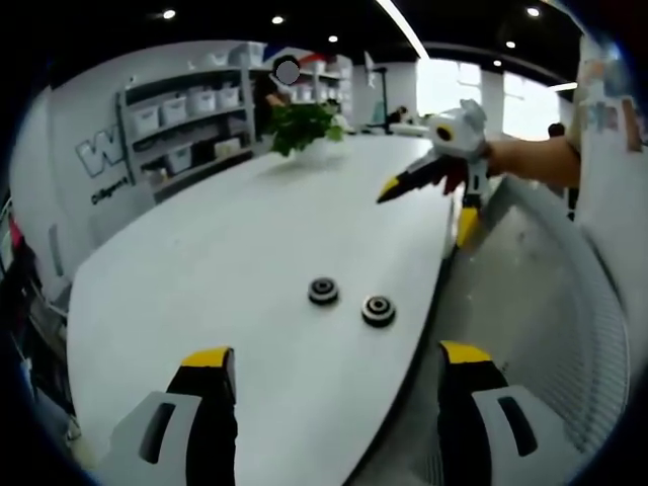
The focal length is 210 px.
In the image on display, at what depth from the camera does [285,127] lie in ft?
2.42

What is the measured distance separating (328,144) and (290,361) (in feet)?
4.76

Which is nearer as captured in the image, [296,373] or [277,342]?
[296,373]

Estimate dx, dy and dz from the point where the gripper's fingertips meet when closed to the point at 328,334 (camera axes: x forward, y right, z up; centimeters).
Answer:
(13.8, -0.7, -4.9)

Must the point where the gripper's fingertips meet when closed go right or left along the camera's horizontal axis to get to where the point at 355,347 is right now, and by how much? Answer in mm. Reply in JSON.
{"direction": "right", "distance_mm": 25}

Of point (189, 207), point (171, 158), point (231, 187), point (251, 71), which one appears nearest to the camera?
point (189, 207)

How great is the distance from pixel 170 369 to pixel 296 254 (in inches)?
11.59

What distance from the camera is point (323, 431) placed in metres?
0.16

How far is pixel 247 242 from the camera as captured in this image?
439mm

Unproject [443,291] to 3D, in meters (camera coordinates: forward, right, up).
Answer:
(0.312, 0.183, -0.069)

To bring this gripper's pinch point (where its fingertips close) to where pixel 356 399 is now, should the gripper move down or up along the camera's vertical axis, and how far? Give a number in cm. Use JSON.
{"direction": "down", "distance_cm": 9.8}

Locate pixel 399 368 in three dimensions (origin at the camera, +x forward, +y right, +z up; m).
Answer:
(0.207, 0.076, -0.134)

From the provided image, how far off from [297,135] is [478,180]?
0.75 meters

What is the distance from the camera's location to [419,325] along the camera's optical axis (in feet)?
0.82

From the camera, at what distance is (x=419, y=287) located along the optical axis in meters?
0.30

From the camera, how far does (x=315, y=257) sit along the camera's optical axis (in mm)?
380

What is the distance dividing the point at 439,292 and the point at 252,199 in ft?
1.92

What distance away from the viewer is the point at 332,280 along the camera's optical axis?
305 mm

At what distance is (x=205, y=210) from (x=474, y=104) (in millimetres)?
764

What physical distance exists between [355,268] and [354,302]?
0.07m

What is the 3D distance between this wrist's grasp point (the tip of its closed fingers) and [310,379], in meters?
0.13

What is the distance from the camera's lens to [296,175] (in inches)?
31.78

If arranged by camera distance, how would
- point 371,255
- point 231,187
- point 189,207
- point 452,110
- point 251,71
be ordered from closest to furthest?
point 452,110 < point 371,255 < point 189,207 < point 231,187 < point 251,71

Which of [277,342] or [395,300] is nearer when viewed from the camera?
[277,342]

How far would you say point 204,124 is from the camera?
6.492ft

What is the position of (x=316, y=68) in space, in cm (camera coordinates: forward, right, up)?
(258.4, -24.8, 292.4)
